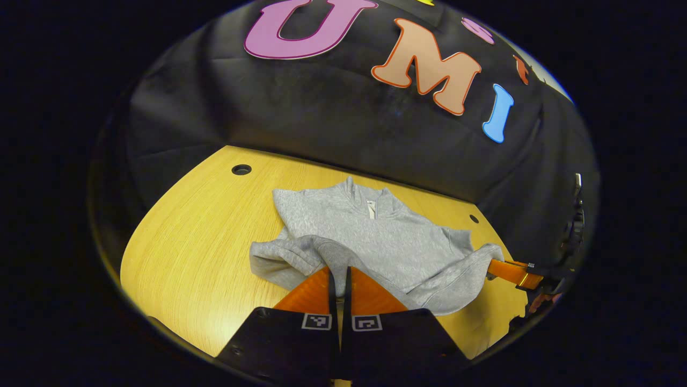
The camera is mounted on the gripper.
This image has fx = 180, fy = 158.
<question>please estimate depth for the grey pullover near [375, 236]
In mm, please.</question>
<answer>Roughly 309 millimeters.</answer>
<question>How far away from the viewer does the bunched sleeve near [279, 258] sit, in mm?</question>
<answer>About 155 millimeters.</answer>
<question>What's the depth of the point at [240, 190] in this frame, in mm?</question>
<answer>Its depth is about 325 millimeters.</answer>
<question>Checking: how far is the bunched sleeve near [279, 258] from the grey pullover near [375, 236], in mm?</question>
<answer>I'd say 199 millimeters.</answer>
